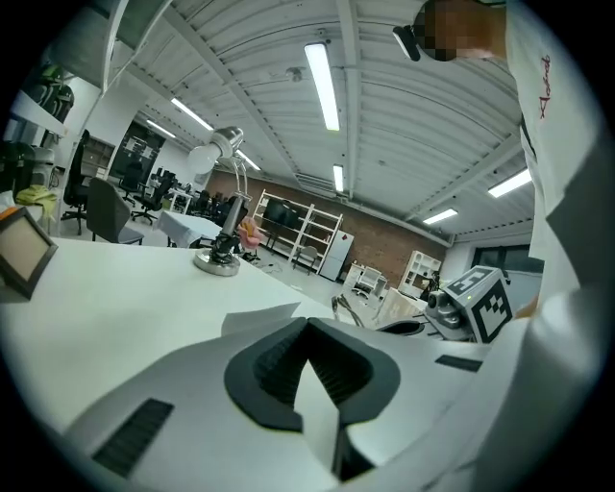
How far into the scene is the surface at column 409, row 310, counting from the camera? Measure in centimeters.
That's 100.7 cm.
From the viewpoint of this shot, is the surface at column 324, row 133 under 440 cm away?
yes
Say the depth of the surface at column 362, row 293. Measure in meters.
It's 3.825 m away.
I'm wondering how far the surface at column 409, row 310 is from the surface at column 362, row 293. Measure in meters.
I get 3.033 m.
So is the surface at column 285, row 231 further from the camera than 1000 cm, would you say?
no
